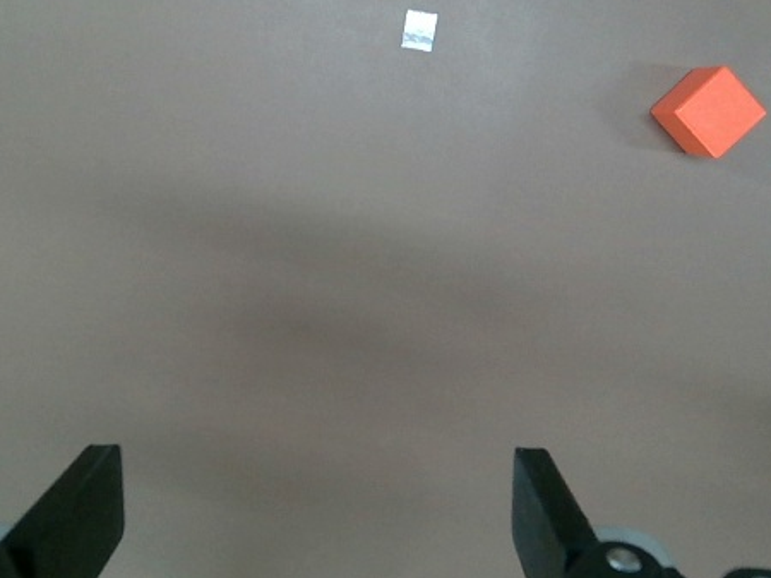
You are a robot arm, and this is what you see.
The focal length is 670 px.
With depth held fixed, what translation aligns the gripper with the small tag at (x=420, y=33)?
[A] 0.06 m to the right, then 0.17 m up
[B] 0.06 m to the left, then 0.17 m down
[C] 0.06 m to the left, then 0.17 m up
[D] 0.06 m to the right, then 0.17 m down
A
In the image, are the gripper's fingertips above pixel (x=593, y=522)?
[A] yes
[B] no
A
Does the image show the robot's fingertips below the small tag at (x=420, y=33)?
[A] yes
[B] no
A
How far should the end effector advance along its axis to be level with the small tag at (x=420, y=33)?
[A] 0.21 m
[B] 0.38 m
B
